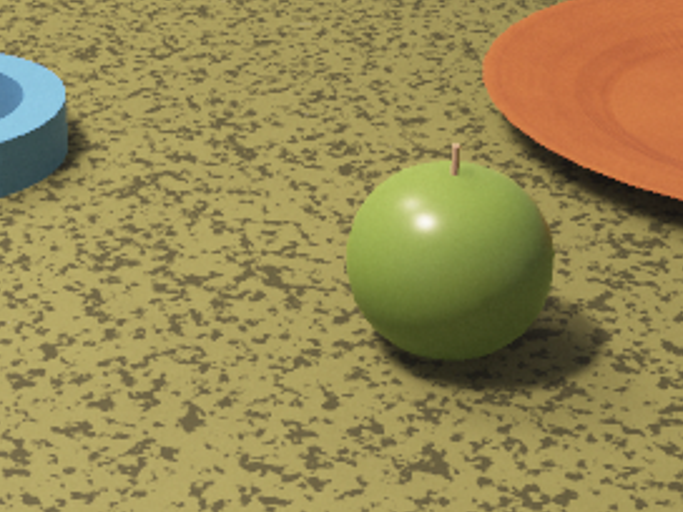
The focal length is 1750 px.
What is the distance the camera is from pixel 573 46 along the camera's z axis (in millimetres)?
818

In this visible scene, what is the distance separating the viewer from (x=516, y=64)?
789mm

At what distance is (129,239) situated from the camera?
661 mm

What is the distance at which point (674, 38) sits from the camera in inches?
33.13

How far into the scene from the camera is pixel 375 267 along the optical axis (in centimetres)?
56.4

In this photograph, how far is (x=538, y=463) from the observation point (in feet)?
1.770
